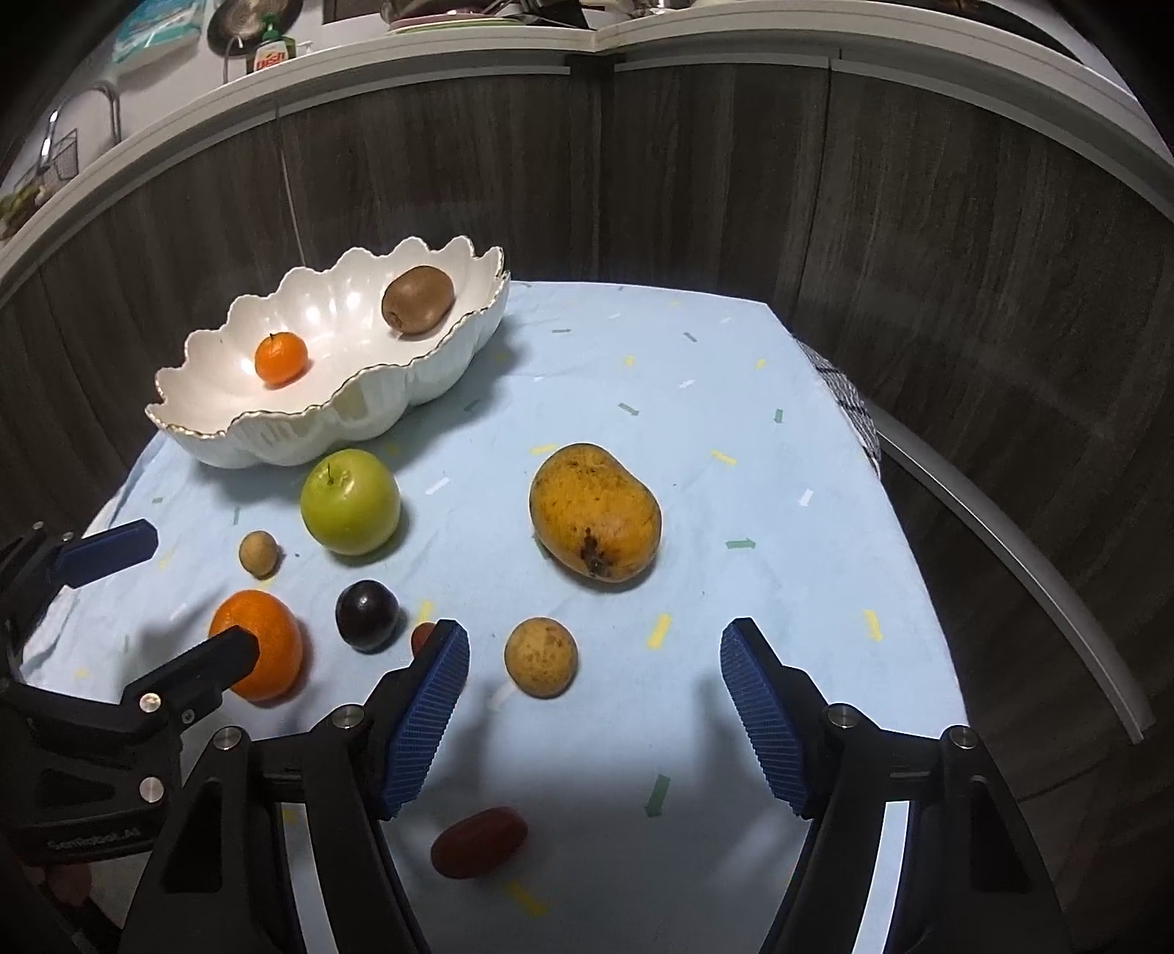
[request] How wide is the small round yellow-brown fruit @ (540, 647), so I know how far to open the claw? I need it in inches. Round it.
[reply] Approx. 1 inch.
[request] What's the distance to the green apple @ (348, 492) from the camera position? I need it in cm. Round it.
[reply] Approx. 17 centimetres.
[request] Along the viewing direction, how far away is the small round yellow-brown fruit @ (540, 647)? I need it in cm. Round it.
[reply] Approx. 14 centimetres.
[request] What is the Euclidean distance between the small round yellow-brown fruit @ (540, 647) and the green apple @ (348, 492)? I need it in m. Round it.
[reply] Approx. 0.10 metres.
